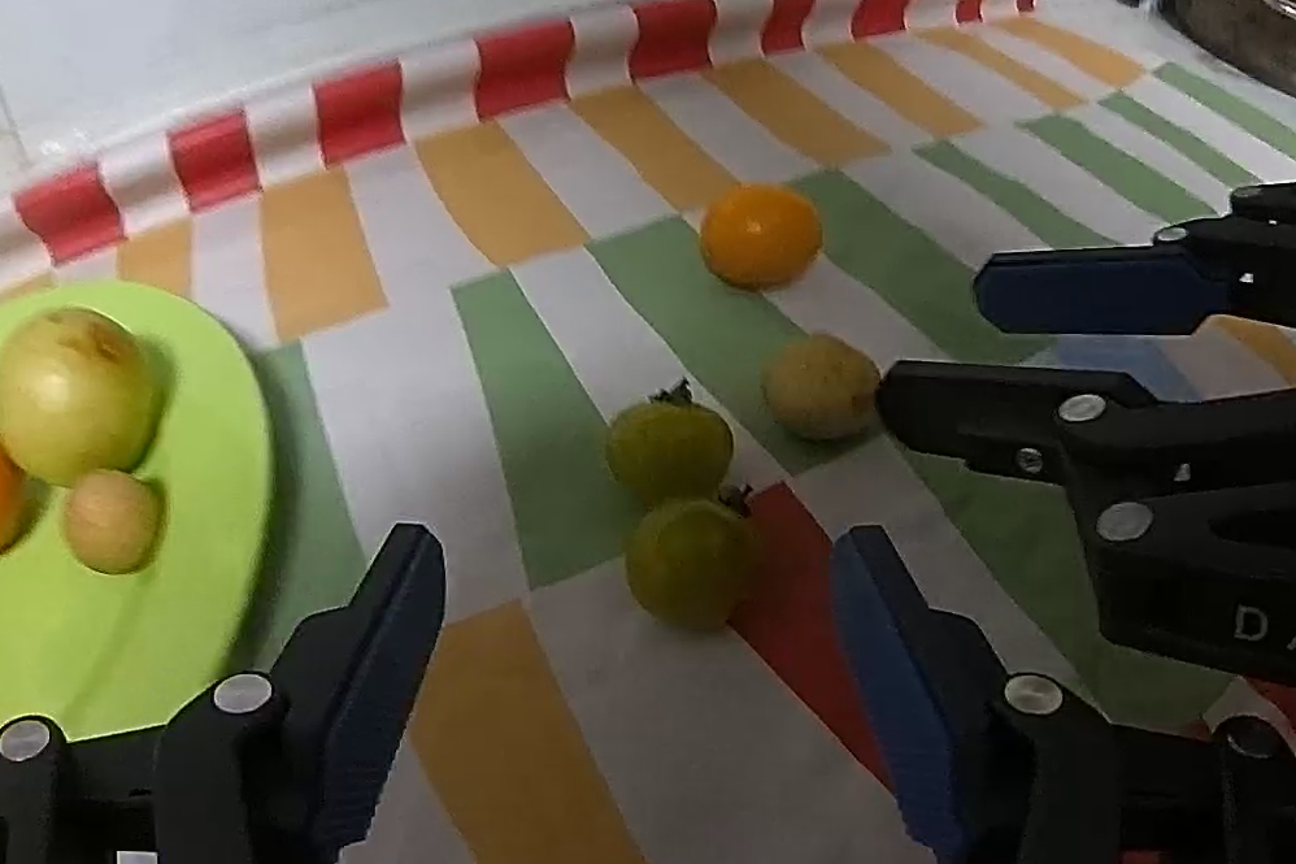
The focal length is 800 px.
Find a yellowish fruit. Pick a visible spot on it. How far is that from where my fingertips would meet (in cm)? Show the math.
Where the fingertips would meet: pixel (634, 543), depth ≈ 13.1 cm
Yellowish fruit: pixel (822, 386), depth ≈ 19.1 cm
Forward = object depth - fingertip depth = 19.1 - 13.1 = 6.0 cm
Right of the fingertips ≈ 4.6 cm
Down from the fingertips ≈ -2.2 cm
Total distance = sqrt(forward^2 + right^2 + down^2) = sqrt(6.0^2 + 4.6^2 + (-2.2)^2) = 7.9 cm
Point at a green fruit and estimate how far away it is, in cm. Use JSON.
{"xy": [692, 560], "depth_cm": 15.6}
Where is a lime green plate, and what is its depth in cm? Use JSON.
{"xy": [178, 621], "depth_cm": 14.8}
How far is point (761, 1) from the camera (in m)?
0.368
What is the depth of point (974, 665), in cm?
8.1
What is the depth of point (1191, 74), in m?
0.363
